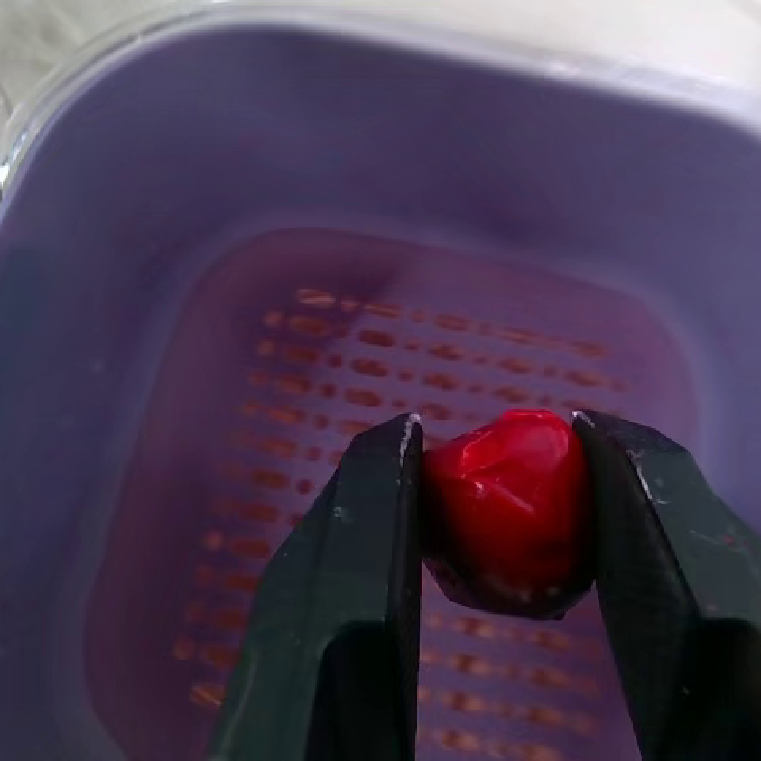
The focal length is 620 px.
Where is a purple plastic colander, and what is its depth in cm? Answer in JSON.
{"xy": [140, 397], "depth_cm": 14.8}
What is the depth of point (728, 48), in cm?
19.5
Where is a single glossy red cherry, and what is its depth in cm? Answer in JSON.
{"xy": [506, 504], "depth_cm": 7.9}
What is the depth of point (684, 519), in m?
0.064
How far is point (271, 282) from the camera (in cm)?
15.9
